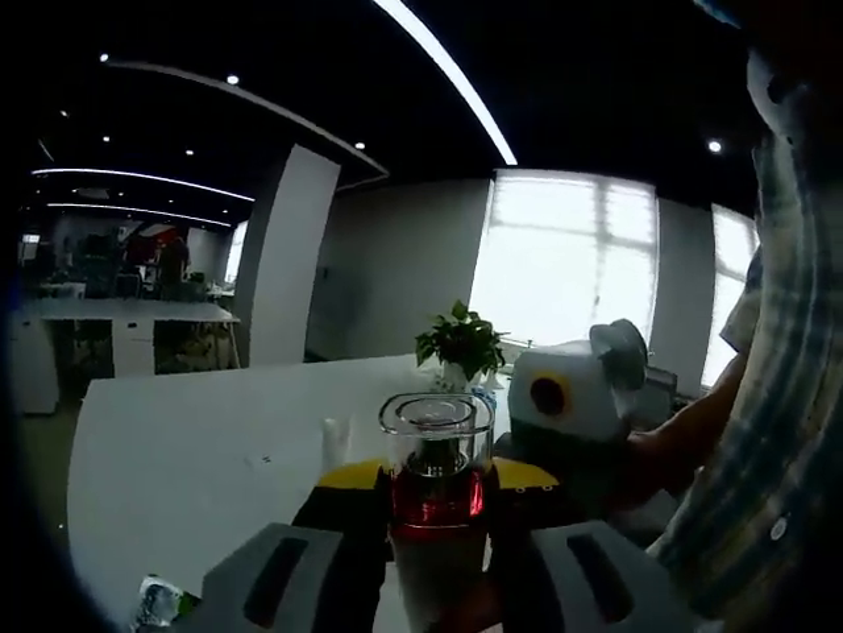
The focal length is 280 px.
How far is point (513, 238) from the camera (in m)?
2.496
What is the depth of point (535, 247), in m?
2.400
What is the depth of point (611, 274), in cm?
207.7
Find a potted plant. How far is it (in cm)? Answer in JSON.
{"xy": [464, 342], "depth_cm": 110.7}
